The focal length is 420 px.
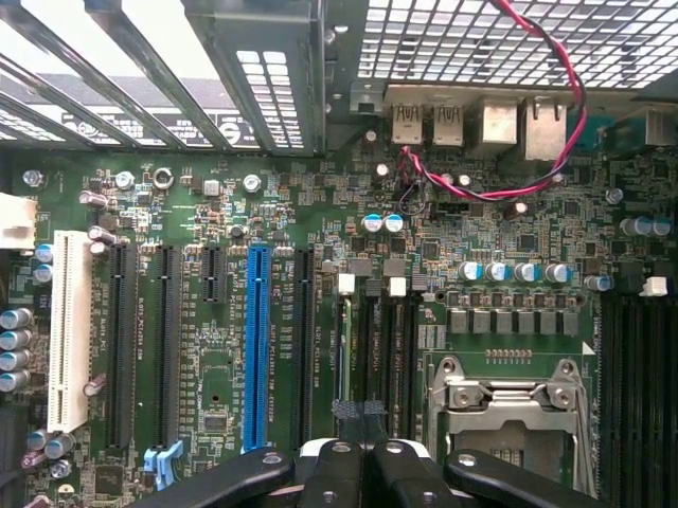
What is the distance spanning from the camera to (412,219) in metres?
0.20

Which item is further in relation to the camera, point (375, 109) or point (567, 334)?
point (567, 334)

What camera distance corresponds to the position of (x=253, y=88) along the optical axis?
0.394 feet

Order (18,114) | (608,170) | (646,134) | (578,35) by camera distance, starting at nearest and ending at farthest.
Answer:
(578,35) < (18,114) < (646,134) < (608,170)

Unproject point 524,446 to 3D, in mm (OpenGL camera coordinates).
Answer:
(87, -87, -192)

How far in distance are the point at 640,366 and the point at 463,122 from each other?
14.2 cm

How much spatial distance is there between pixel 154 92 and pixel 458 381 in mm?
169

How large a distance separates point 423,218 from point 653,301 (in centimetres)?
11.5

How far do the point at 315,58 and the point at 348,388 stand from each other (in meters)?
0.14

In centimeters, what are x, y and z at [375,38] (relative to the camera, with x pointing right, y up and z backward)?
(1.2, 6.9, -13.0)

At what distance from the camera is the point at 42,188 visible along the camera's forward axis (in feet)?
0.63

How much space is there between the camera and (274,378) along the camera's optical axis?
0.631ft

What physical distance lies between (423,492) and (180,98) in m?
0.13

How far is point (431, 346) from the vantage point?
19.5 centimetres

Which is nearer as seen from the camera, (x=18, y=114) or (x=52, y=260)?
(x=18, y=114)

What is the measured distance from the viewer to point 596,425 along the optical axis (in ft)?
0.64

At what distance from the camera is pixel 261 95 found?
0.13 metres

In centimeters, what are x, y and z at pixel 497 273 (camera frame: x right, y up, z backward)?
(7.2, -0.7, -18.9)

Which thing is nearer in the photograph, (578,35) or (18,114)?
(578,35)

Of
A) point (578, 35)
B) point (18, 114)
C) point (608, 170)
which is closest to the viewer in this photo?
point (578, 35)

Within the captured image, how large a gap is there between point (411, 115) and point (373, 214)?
46mm

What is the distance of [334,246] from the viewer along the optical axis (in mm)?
195

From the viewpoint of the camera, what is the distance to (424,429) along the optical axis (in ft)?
0.63
